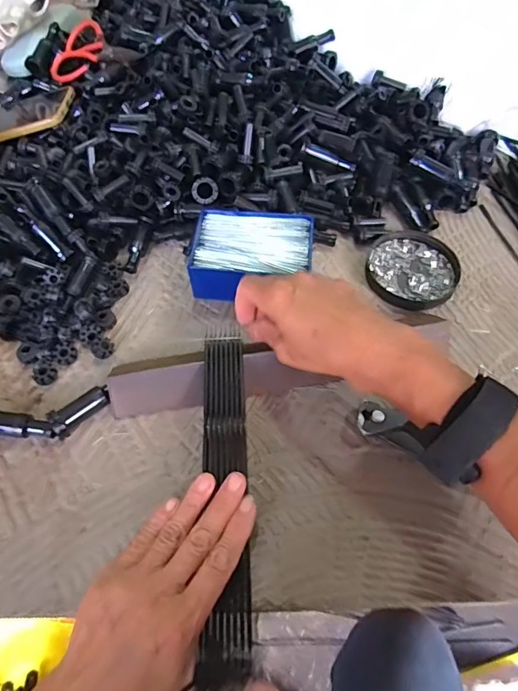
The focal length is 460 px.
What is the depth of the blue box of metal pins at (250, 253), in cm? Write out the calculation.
Edge pixels: (187, 255), (311, 255)
True size ≈ 11.9 cm
Size in the image = 311 − 187 = 124 px
Depth = focal length × true size / size in the image = 460 × 11.9 / 124 = 44.1 cm
